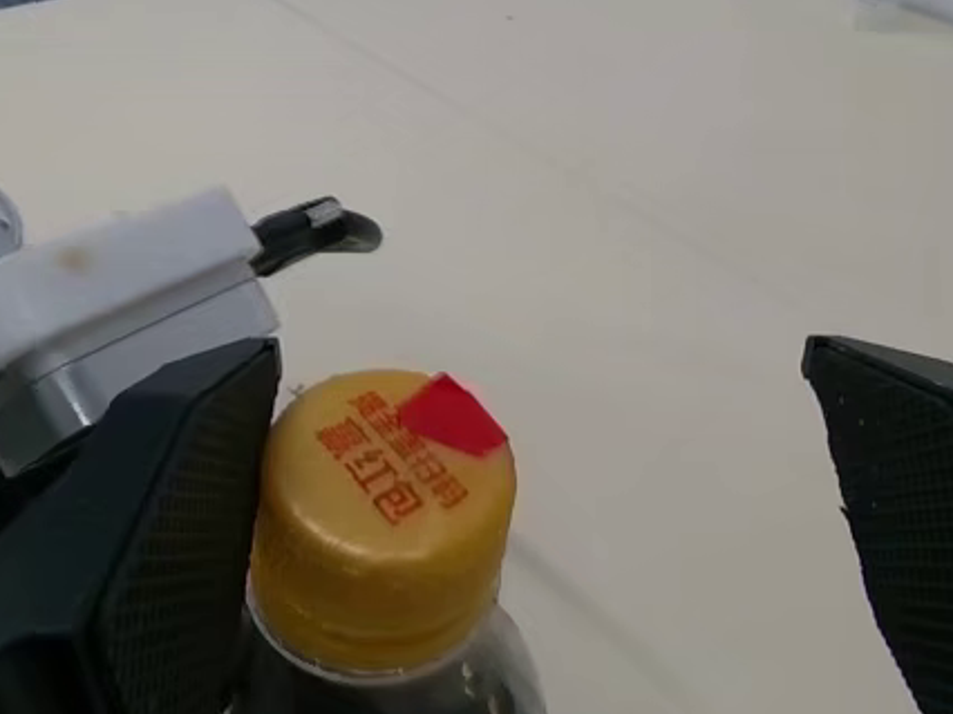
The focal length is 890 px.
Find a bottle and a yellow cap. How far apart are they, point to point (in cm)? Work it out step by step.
Bottle: at (383, 701), depth ≈ 10.1 cm
Yellow cap: at (383, 527), depth ≈ 8.9 cm
Gap across the image ≈ 2.4 cm
Depth gap = 10.1 - 8.9 = 1.2 cm
Total distance = sqrt(gap across the image^2 + depth gap^2) = sqrt(2.4^2 + 1.2^2) = 2.7 cm
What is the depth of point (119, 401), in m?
0.077
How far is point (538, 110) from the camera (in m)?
0.522
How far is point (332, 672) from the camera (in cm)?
9.4
